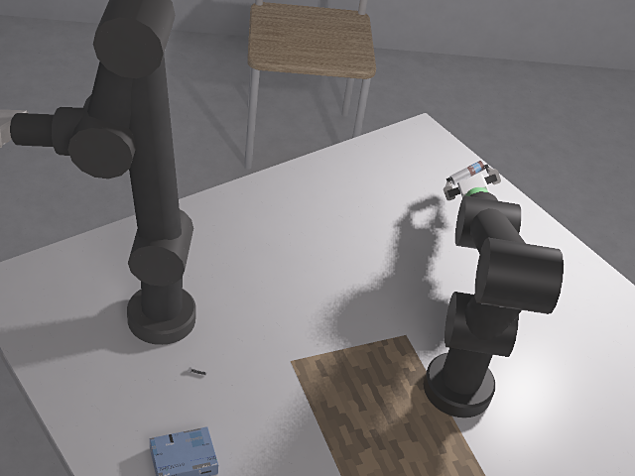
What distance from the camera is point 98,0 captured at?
3896 millimetres

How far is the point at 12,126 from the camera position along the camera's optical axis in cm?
129.2

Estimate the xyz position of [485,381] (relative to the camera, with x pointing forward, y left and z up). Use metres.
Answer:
(1.530, -0.282, -0.240)

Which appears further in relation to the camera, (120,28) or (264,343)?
(264,343)

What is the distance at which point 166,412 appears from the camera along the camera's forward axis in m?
1.455

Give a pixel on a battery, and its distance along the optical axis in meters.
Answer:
(467, 173), 1.818 meters

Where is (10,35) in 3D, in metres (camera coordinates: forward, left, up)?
(3.827, 1.287, 0.850)

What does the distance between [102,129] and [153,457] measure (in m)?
0.496

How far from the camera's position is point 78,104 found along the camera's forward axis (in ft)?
11.592

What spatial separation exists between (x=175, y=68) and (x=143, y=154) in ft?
8.452

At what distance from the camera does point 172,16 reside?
48.05 inches

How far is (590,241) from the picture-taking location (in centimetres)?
329.2

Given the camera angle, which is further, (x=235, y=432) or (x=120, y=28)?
(x=235, y=432)

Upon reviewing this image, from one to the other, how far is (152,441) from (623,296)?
94.9 centimetres

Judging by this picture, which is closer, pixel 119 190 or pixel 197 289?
pixel 197 289

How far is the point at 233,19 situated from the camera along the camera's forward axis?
3.974 metres

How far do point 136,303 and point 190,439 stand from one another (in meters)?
0.287

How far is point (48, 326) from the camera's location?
5.094 ft
